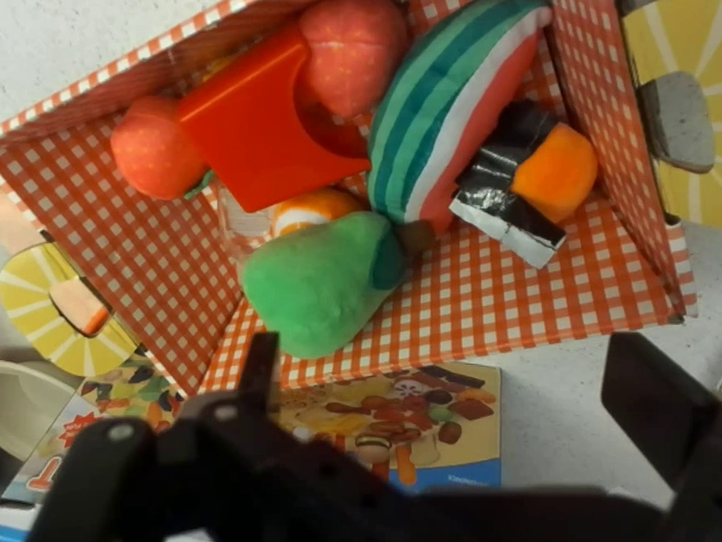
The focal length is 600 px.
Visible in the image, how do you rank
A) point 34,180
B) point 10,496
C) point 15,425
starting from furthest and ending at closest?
point 15,425 > point 10,496 > point 34,180

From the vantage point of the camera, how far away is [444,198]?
0.950 ft

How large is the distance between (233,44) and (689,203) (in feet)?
0.637

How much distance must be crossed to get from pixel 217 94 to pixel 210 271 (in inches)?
5.36

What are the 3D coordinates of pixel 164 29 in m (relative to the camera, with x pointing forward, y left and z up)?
(0.314, 0.104, 0.128)

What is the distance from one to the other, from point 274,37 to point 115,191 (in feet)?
0.405

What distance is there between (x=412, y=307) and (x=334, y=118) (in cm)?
10.1

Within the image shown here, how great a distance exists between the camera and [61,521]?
0.278 ft

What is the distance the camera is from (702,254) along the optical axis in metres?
0.336

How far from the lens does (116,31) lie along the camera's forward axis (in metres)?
0.320

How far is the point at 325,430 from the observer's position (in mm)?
374

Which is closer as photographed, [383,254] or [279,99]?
[279,99]

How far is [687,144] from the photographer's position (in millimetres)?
209

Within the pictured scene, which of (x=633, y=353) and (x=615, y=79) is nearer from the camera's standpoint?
(x=633, y=353)

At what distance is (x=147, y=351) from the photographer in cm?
32.3

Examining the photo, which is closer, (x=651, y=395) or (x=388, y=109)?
(x=651, y=395)

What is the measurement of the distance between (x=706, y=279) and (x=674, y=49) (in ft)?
0.671

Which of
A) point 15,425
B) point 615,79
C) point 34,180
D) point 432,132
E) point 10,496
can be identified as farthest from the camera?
point 15,425

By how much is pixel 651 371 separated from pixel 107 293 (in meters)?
0.256

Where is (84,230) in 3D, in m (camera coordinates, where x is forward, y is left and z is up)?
(0.297, 0.140, 0.021)

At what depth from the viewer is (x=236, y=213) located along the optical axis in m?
0.348

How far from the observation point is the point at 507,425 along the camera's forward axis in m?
0.448

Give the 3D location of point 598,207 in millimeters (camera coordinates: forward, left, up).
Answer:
(293, -112, 30)
